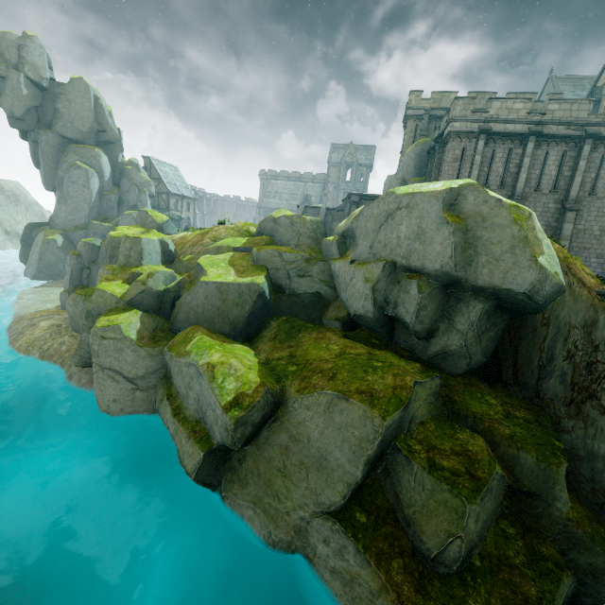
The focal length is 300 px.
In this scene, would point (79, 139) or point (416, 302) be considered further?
point (79, 139)

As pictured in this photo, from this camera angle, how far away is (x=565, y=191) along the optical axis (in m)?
20.1

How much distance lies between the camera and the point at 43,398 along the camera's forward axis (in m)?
16.2

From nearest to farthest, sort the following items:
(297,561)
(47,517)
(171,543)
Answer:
(297,561) < (171,543) < (47,517)

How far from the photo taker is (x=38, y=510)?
11281 millimetres

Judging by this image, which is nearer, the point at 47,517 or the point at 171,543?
the point at 171,543

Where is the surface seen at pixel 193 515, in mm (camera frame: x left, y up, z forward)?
(3843, -7504, 10648)

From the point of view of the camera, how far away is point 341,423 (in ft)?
27.6

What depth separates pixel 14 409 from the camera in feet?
53.7

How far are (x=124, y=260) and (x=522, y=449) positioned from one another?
20177 mm

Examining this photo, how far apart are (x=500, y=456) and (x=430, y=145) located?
2794cm

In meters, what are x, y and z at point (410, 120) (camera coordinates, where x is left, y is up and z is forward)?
(-11.39, 19.16, 31.84)

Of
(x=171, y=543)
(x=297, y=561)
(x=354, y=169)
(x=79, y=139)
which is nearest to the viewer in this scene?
(x=297, y=561)

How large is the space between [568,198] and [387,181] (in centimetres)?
1605

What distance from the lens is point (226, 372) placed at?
9695 mm

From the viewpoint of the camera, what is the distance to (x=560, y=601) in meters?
7.14

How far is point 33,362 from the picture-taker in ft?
58.3

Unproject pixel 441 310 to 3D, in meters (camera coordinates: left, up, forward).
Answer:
(-4.87, -0.28, 10.57)

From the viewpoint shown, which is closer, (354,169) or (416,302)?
(416,302)

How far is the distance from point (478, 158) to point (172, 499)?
2576cm

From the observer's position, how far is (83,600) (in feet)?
32.0

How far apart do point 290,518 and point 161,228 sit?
80.5ft

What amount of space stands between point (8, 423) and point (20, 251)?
36.3 metres
